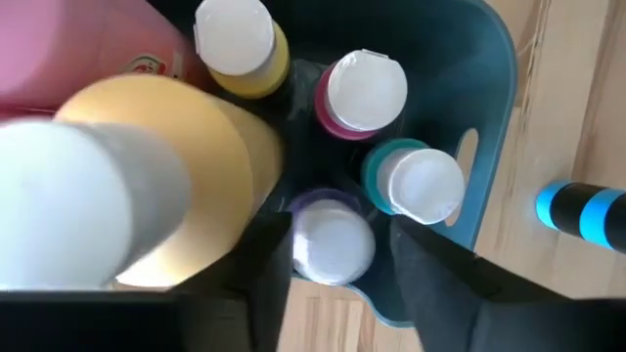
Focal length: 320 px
> If the arm on the image's right takes whichever of the two is further right, which does it take, the teal jar at (421, 186) or the yellow squeeze bottle at (147, 167)?
A. the yellow squeeze bottle
B. the teal jar
B.
> Setting something down next to the teal jar at (421, 186) but not between the yellow jar at (235, 39) and the teal jar at (421, 186), which side of the teal jar at (421, 186) should it go, right or left?
A. left
B. right
B.
